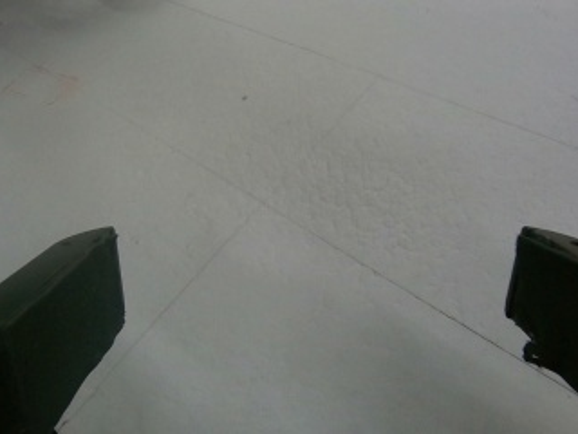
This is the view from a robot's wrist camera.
Looking at the surface at (347,308) and the surface at (409,118), the camera sits closer to the surface at (347,308).
Looking at the surface at (65,31) and the surface at (577,402), the camera sits closer to the surface at (577,402).
Looking at the surface at (217,355) and the surface at (551,263), the camera sits closer to the surface at (551,263).
The camera is separated from the surface at (394,237) by 6.1 inches.
In the real scene, the surface at (65,31) and the surface at (551,263) are separated by 12.1 inches, point to point.
Between the surface at (394,237) and the surface at (577,402), the distance is 3.0 inches.
Between the surface at (409,118) and the surface at (347,308), the distance is 3.8 inches.
